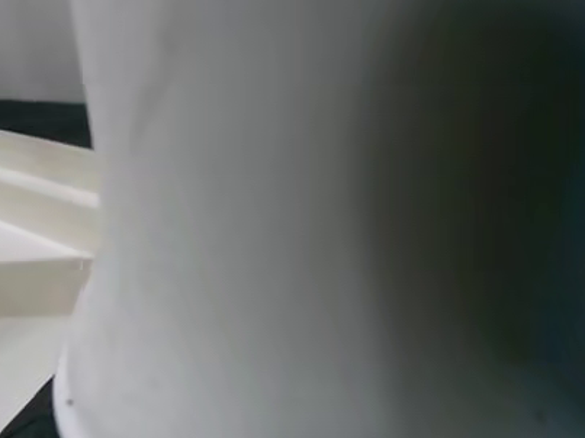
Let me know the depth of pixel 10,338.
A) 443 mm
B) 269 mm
B)
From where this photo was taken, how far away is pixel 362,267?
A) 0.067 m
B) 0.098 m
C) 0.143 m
B)
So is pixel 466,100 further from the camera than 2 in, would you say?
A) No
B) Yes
B)
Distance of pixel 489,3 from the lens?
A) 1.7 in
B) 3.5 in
B)
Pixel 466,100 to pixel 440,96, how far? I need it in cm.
0.4 cm
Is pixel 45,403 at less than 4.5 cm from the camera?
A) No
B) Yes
A)
